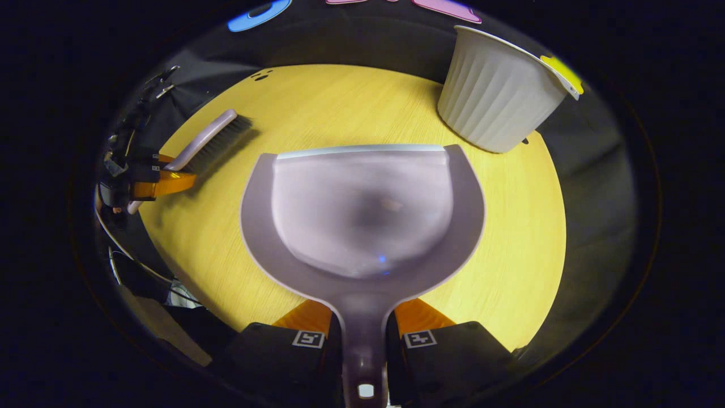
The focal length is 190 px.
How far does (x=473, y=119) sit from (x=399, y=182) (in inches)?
6.67

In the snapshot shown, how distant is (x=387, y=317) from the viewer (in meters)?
0.093

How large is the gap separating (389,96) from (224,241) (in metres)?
0.404

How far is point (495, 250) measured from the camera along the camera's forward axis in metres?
0.178

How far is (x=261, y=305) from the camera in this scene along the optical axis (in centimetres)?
15.7

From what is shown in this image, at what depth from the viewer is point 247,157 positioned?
24.0 centimetres

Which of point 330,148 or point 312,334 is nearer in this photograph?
point 312,334

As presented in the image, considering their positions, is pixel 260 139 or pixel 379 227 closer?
pixel 379 227

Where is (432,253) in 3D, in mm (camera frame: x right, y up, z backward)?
(62, -45, -151)

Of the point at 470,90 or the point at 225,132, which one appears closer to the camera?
the point at 470,90

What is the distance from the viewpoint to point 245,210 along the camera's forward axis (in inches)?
5.42

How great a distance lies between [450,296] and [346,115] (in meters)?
0.333

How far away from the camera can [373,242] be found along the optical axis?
0.165m

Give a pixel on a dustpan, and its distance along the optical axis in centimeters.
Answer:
(362, 209), 17.3 centimeters

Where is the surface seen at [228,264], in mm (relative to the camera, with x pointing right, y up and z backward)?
(-172, -81, -174)

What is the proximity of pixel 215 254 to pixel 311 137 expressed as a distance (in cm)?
23.9

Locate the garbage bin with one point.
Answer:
[498, 96]

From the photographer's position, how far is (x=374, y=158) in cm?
17.4

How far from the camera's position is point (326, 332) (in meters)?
0.076
